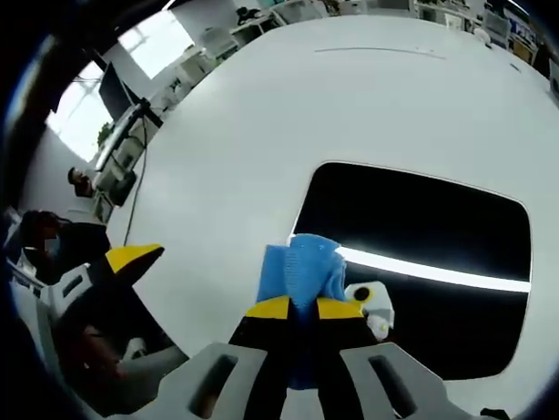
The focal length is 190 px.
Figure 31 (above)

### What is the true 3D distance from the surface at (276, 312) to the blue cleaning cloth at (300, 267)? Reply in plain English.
3.2 centimetres

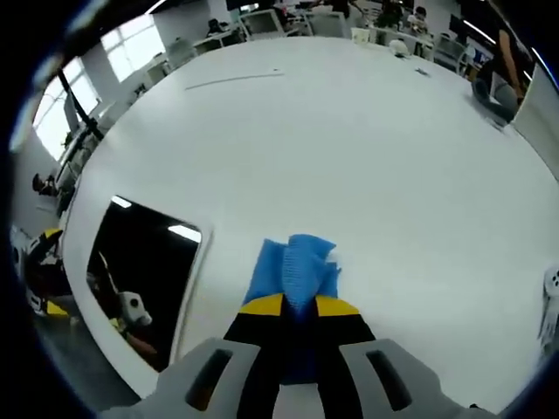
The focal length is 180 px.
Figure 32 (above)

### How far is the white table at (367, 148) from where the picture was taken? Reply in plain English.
The camera is 18.5 centimetres from the white table at (367, 148).

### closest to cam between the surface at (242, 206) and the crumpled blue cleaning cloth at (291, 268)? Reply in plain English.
The crumpled blue cleaning cloth at (291, 268), it seems.

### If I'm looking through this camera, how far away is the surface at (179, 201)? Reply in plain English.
Depth: 18.1 centimetres.

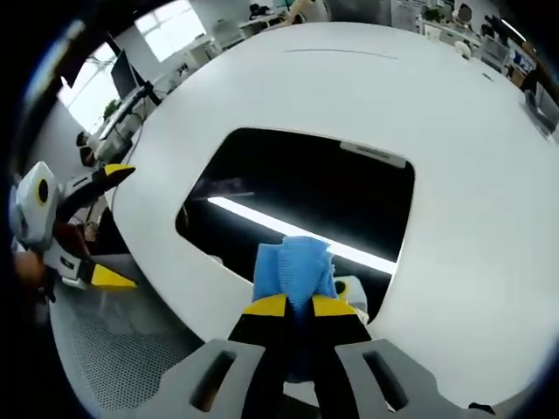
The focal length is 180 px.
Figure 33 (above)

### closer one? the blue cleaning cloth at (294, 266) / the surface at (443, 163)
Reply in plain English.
I'd say the blue cleaning cloth at (294, 266).

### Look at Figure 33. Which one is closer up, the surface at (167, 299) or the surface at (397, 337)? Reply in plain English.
The surface at (397, 337) sits closer.

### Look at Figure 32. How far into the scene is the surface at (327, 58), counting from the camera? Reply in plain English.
Depth: 35.1 centimetres.

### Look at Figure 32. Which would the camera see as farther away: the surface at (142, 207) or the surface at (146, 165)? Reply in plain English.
Farther: the surface at (146, 165)

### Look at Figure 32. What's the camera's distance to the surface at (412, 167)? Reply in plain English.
Its depth is about 16.9 centimetres.

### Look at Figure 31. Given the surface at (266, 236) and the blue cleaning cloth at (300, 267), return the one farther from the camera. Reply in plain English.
That would be the surface at (266, 236).

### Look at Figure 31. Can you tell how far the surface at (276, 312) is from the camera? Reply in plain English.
Roughly 8.7 centimetres.

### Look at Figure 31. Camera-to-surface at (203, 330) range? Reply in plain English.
Roughly 15.5 centimetres from the viewpoint.

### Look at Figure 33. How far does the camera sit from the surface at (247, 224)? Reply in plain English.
16.8 centimetres, roughly.

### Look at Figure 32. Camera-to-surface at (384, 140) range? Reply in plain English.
About 19.0 centimetres.

